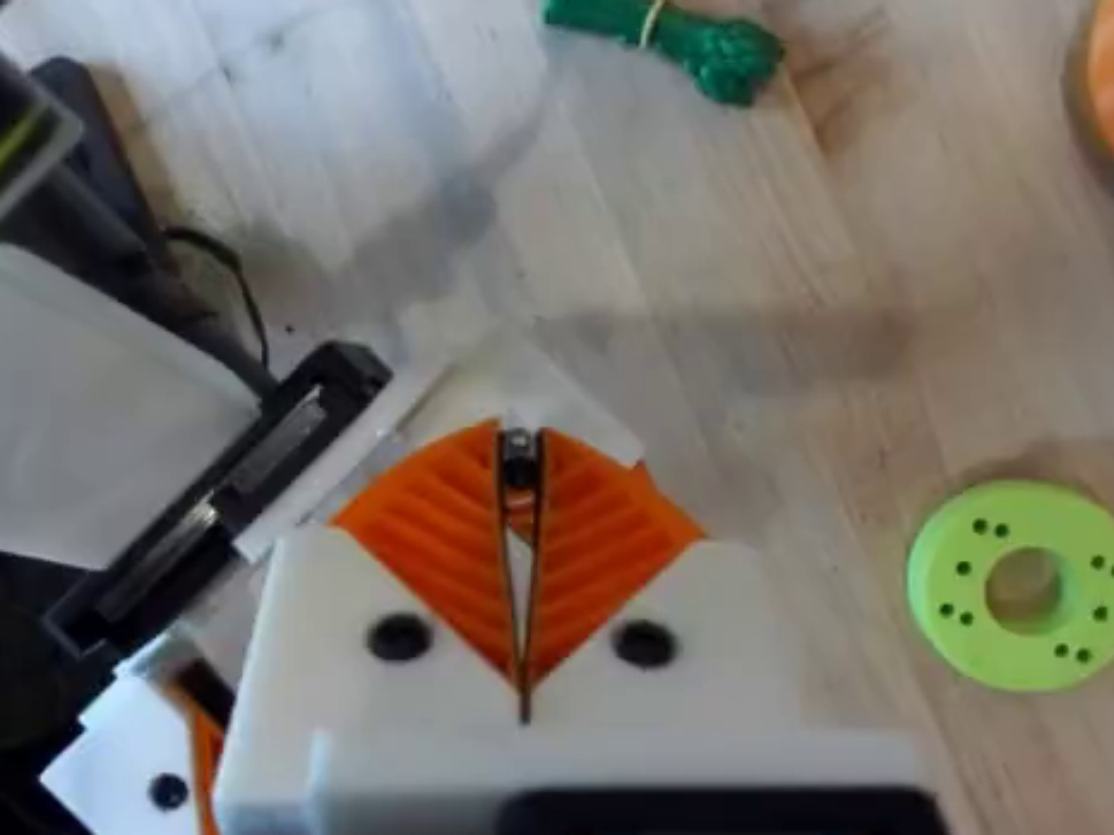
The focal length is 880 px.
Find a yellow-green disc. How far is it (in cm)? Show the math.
Location: (1038, 653)
Opposite edges: (1026, 483), (1026, 689)
Apparent span = 689 - 483 = 206 px
Real span: about 8.8 cm
Depth = focal length * real span / apparent span = 880 * 8.8 / 206 = 37.6 cm
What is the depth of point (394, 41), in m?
0.39
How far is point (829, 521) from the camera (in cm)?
38.9
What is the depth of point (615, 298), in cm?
38.9
